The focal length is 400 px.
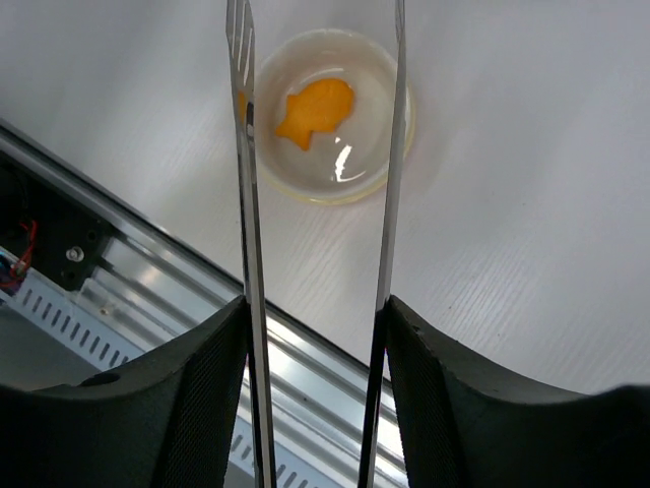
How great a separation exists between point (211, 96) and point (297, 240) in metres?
0.136

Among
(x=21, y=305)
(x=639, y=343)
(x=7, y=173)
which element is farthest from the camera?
(x=21, y=305)

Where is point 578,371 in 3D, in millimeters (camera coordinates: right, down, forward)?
(190, 93, 295)

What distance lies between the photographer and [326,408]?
0.326 metres

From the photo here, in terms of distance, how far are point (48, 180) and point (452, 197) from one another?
342 mm

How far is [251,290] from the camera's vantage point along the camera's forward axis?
0.321 metres

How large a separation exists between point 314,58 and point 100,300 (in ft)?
0.885

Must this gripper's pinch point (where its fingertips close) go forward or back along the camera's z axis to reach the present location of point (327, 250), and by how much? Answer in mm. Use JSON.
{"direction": "forward", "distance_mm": 167}

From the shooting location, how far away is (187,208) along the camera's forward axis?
0.331 m

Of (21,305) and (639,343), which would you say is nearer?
(639,343)

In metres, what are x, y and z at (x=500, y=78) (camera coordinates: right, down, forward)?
(0.128, -0.123, 0.288)

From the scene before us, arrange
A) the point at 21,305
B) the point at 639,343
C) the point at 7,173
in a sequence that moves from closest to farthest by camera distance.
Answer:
the point at 639,343 → the point at 7,173 → the point at 21,305

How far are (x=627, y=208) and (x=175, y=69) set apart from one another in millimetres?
362

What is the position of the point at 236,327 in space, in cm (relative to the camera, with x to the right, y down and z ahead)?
(-2.7, 2.4, 11.9)

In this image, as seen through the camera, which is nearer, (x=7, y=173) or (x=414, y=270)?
(x=414, y=270)

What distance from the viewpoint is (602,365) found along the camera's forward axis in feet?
0.958

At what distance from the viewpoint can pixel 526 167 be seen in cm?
29.0

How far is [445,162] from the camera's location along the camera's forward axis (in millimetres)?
298

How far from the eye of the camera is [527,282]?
0.296m

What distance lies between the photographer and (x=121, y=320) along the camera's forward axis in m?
0.345

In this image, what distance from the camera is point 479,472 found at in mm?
62

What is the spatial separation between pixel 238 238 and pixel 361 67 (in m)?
0.160

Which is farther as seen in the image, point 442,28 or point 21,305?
point 21,305

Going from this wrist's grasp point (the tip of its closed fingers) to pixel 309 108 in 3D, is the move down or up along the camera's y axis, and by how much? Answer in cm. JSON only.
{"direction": "up", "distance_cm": 11.8}

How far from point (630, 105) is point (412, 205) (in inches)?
6.49

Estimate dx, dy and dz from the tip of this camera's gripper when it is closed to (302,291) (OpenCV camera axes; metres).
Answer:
(-0.015, 0.015, 0.173)

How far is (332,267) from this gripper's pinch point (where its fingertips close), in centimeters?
16.8
